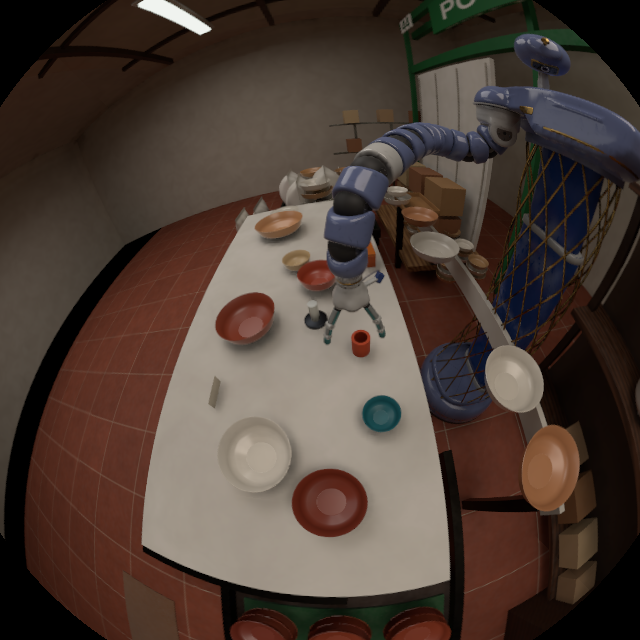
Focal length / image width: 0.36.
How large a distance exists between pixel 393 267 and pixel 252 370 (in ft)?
6.597

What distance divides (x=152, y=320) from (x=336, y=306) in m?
2.970

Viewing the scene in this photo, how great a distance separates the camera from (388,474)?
0.550m

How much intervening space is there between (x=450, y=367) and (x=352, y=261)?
1.272 meters

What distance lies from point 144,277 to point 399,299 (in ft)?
14.062

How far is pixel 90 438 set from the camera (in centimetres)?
139.7

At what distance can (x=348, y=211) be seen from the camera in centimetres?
37.4

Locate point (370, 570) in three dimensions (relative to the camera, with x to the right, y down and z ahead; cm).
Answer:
(13.8, 68.5, 35.3)

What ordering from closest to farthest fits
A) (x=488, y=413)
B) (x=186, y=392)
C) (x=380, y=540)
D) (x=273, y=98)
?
1. (x=380, y=540)
2. (x=186, y=392)
3. (x=488, y=413)
4. (x=273, y=98)

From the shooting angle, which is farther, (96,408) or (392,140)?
(96,408)

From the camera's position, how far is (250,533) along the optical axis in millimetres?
463

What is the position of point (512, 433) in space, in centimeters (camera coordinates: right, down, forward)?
(133.5, 78.7, 107.5)

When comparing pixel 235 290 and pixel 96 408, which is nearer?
pixel 235 290

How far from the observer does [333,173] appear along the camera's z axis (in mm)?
2303

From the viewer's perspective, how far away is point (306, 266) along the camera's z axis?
115.2 centimetres

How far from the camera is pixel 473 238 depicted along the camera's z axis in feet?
6.378

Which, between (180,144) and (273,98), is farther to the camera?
(180,144)

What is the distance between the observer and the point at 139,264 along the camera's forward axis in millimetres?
3957

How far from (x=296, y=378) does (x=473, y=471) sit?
1294mm

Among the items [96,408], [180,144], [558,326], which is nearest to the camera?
[558,326]

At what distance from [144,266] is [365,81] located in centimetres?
622.5

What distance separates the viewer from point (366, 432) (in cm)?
65.1

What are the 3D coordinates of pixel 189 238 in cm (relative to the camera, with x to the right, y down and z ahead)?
(-273.3, -170.7, 411.8)
